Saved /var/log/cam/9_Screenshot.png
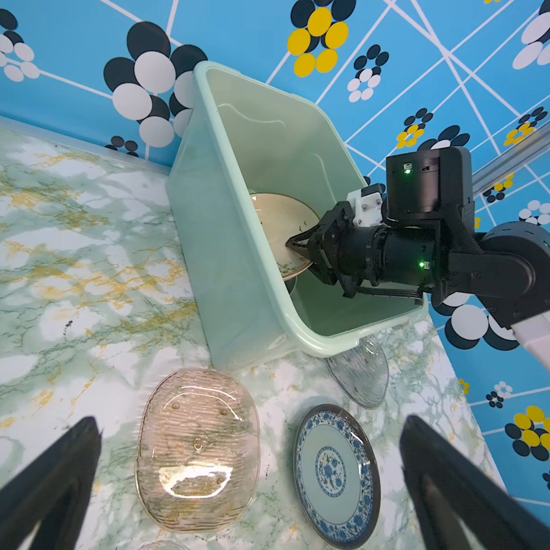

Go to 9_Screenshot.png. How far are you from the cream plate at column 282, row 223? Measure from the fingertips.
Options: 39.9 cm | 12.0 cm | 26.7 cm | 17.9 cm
39.9 cm

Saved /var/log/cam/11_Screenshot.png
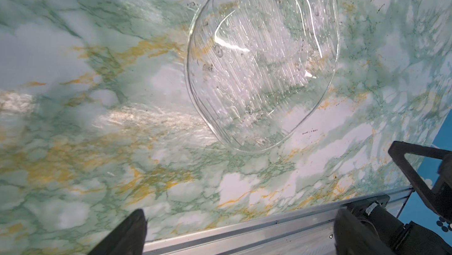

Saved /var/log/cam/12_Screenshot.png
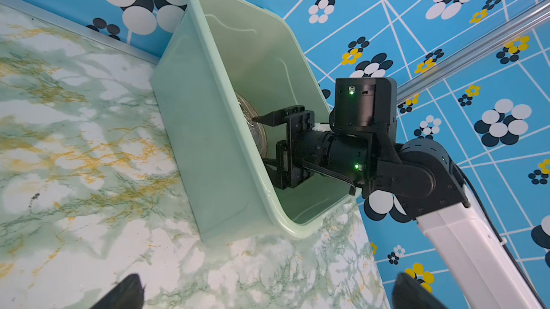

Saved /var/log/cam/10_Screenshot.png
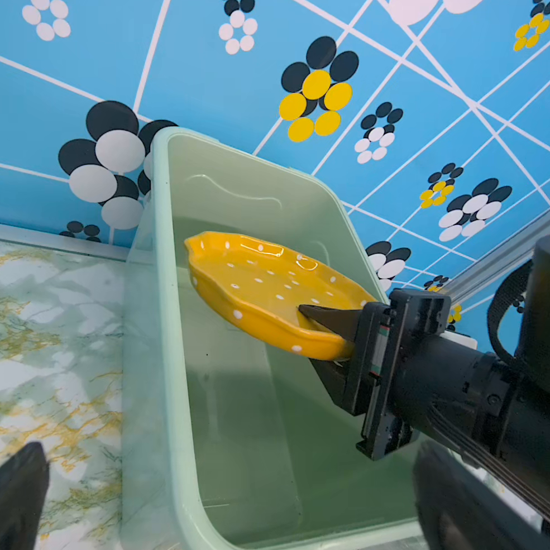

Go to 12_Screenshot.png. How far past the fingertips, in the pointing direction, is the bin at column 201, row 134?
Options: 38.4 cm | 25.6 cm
25.6 cm

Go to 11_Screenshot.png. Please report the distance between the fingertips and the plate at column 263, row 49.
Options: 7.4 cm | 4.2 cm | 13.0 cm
13.0 cm

